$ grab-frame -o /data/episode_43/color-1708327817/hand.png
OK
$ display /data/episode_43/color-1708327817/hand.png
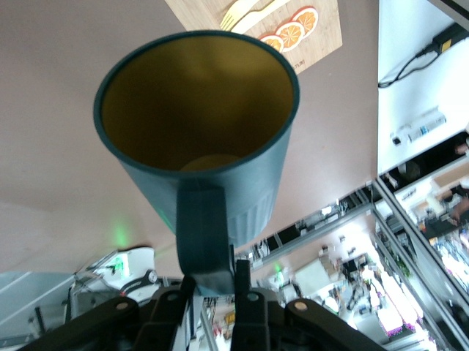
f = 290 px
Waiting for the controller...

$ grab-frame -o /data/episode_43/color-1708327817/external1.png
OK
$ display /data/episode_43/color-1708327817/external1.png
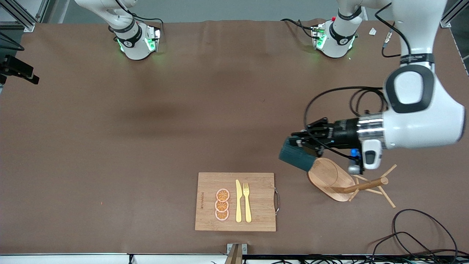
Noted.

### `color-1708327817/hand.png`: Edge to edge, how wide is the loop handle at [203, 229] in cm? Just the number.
1.8

